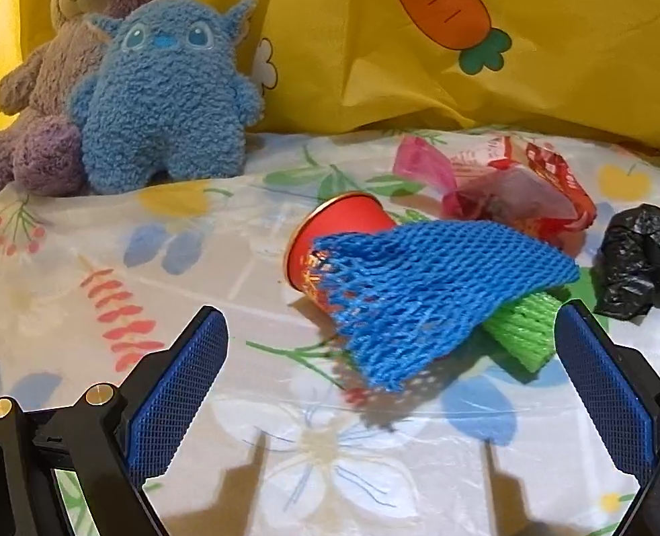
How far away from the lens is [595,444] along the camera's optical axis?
16.1 cm

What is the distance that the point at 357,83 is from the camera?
0.37 metres

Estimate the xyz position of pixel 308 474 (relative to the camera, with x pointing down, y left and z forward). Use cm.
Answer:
(9.5, 1.3, 17.1)

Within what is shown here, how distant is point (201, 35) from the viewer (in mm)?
340

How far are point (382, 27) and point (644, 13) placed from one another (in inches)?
11.00

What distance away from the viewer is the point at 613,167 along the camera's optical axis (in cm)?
35.9

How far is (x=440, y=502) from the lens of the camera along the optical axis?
156mm

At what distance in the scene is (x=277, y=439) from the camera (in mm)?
185

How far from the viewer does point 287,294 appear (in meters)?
0.27

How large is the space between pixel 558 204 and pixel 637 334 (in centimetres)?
10.5

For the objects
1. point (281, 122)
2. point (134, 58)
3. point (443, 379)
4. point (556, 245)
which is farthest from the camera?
point (281, 122)

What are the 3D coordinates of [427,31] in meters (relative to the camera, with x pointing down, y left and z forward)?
(-0.260, -0.104, 0.389)

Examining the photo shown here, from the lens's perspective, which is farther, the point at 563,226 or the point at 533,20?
the point at 533,20

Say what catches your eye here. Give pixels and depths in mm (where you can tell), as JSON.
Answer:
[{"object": "blue foam net", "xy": [436, 300]}, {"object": "green net sleeve", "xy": [520, 330]}, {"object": "red cup", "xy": [334, 215], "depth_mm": 217}]

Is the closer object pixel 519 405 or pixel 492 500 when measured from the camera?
pixel 492 500

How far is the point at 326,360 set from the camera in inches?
8.77

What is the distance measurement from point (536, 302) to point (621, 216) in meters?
0.12

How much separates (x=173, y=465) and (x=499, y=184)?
25.3cm
